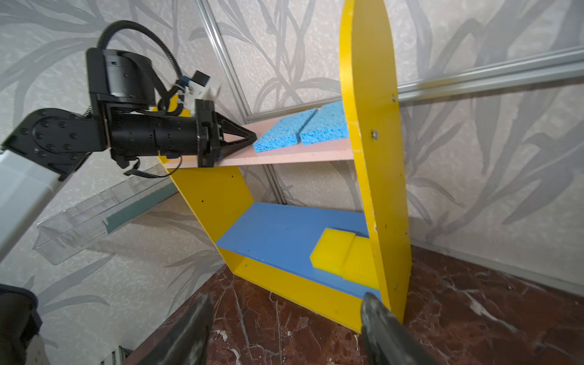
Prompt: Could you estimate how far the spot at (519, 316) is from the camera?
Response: About 37.4 cm from the camera.

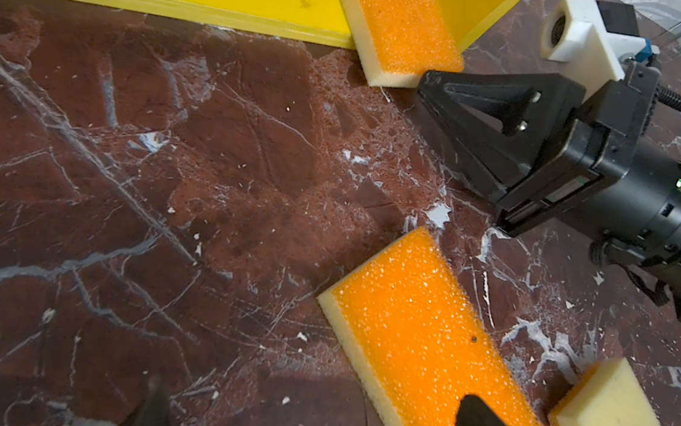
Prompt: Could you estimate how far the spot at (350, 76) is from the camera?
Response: About 26.2 cm from the camera.

